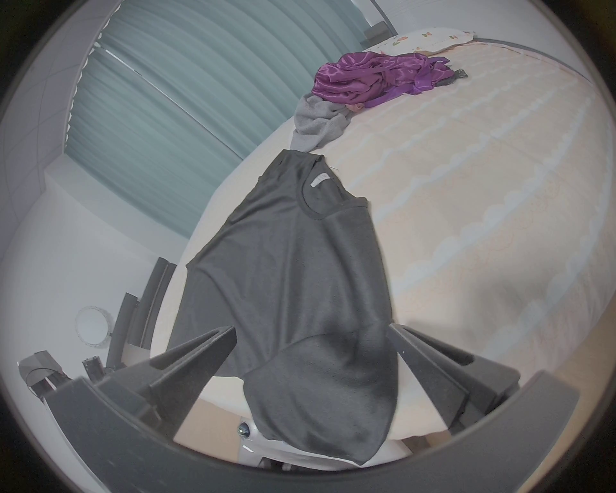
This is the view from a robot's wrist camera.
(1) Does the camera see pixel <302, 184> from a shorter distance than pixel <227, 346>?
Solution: nope
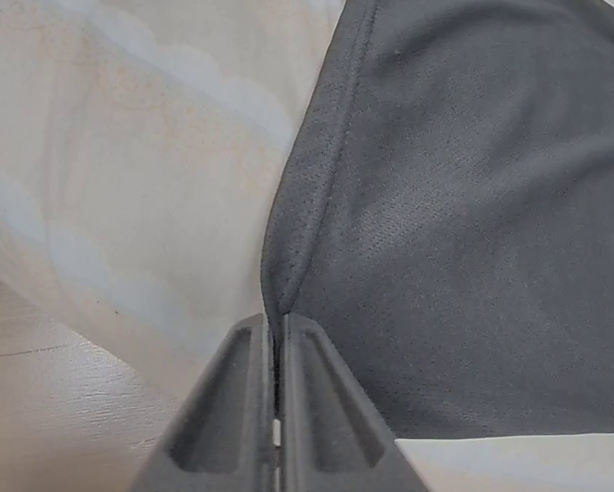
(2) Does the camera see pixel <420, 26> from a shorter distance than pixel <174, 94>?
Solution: nope
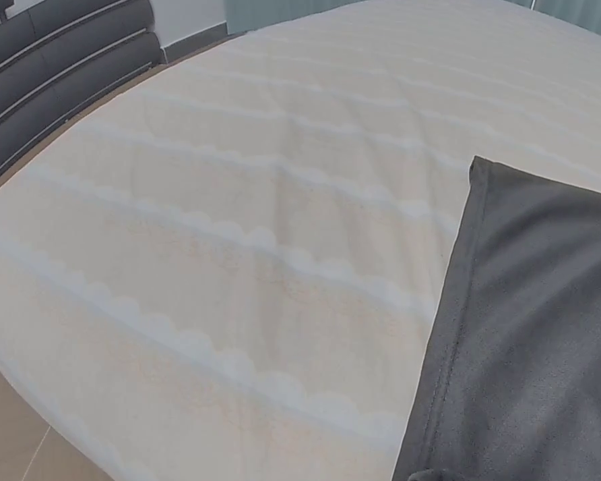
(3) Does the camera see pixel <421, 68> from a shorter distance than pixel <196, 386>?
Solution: nope
